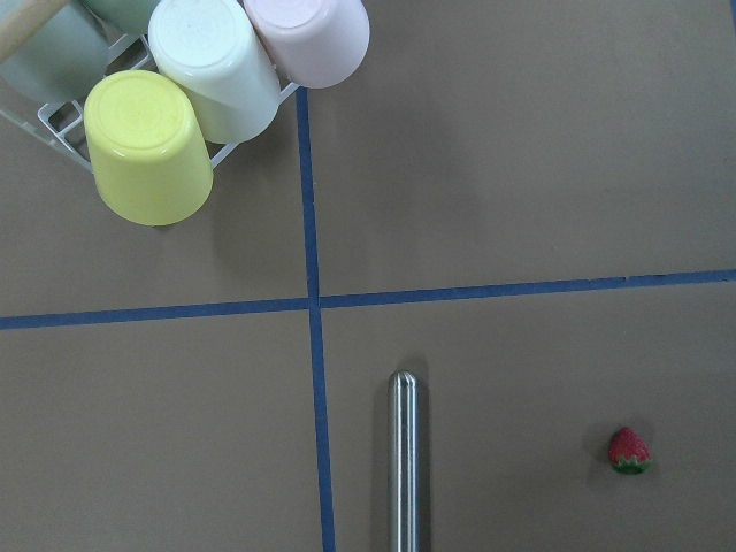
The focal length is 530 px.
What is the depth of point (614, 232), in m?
0.459
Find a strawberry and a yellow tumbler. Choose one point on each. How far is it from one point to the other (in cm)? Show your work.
Strawberry: pixel (629, 457), depth ≈ 41.5 cm
Yellow tumbler: pixel (152, 167), depth ≈ 30.0 cm
Difference across the image ≈ 38.1 cm
Depth difference = 41.5 - 30.0 = 11.5 cm
Distance = sqrt(difference across the image^2 + depth difference^2) = sqrt(38.1^2 + 11.5^2) = 39.8 cm
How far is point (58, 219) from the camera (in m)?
0.438
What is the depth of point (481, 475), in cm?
43.4
